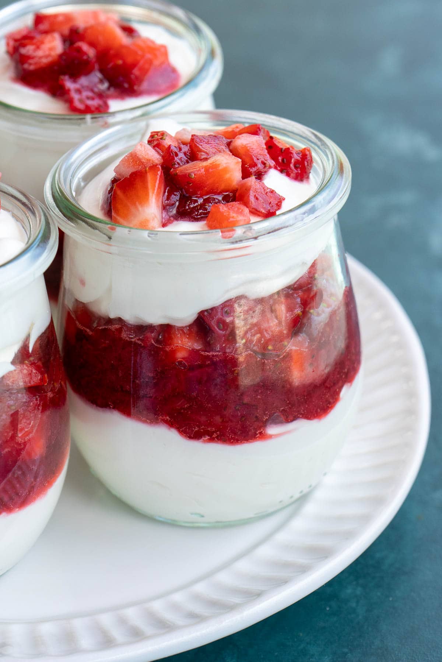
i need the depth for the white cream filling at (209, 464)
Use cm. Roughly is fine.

29 cm

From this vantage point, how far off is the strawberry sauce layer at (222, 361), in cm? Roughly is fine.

28 cm

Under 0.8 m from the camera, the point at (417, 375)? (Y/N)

Y

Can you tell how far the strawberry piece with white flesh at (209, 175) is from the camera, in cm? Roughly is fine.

28 cm

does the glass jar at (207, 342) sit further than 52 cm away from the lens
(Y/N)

N

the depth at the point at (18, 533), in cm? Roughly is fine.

29 cm

